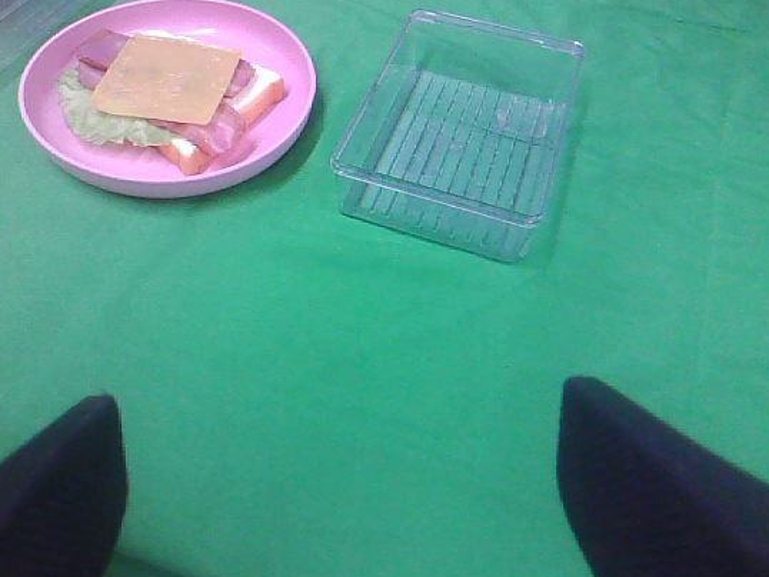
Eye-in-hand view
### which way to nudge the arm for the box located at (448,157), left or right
right

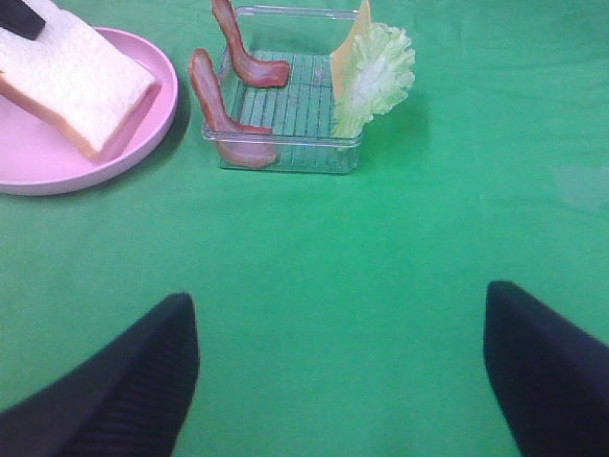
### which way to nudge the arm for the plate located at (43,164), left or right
left

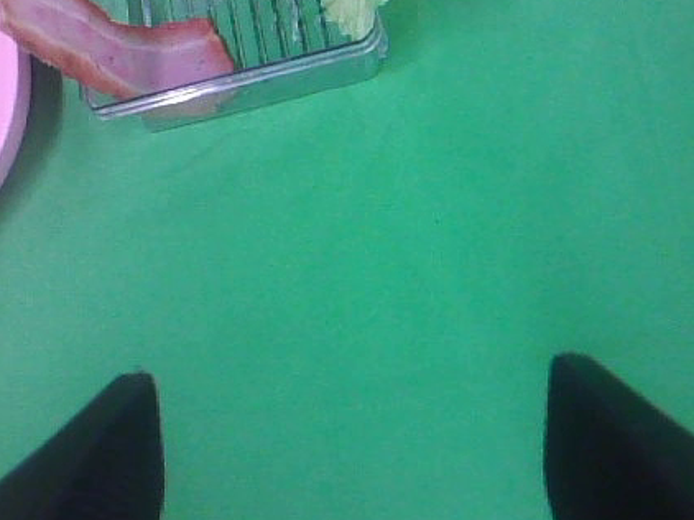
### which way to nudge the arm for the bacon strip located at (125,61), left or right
left

